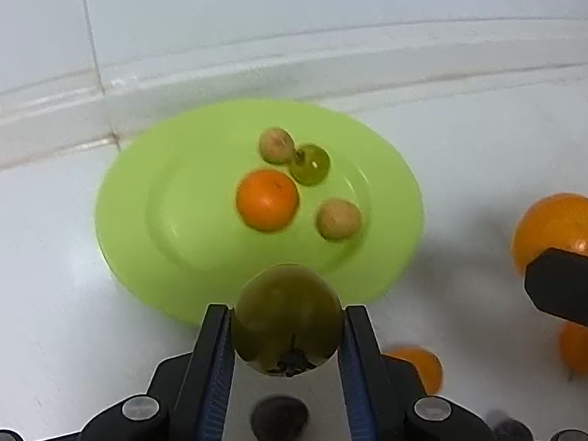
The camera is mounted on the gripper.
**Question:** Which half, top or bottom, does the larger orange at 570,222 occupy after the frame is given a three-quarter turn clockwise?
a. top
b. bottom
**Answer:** a

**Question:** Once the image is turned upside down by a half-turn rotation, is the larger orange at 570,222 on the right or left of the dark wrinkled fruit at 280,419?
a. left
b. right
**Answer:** a

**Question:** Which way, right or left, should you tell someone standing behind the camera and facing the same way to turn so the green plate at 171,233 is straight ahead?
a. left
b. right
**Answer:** a

